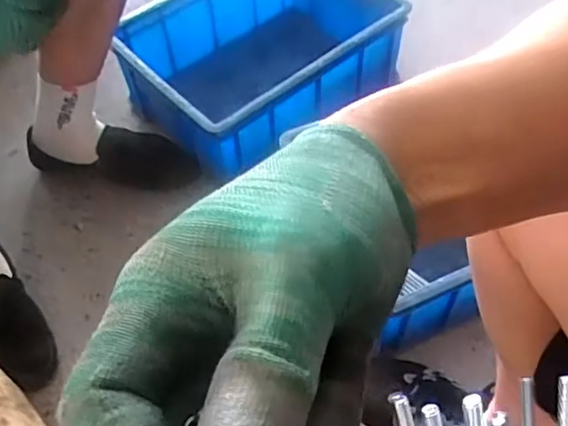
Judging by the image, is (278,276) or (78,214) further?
(78,214)

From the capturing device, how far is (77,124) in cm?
90.9

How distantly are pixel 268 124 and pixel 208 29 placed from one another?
1.078 ft

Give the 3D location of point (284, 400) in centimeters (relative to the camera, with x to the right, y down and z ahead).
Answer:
(0.0, 4.9, 15.5)

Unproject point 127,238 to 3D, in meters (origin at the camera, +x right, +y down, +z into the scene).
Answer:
(-0.232, 0.039, 0.910)

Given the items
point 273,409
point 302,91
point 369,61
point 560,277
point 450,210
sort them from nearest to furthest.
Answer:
point 273,409
point 450,210
point 560,277
point 302,91
point 369,61

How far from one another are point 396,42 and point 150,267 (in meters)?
0.90

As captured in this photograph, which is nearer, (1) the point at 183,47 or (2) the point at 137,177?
(2) the point at 137,177

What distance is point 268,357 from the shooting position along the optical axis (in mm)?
157

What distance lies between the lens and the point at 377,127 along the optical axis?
0.23 metres

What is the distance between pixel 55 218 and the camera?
966 millimetres

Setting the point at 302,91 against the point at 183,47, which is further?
the point at 183,47

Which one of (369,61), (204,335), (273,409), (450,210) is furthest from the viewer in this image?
(369,61)

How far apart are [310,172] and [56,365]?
707 millimetres

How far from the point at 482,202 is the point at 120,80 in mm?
959

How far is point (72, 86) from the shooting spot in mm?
906

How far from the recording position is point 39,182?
3.323 feet

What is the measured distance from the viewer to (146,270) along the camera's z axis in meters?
0.18

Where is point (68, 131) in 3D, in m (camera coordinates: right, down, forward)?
(-0.315, -0.119, 0.909)

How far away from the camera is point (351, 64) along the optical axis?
0.94 metres

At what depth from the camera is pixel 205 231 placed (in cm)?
18.4

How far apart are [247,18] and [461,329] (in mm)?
691
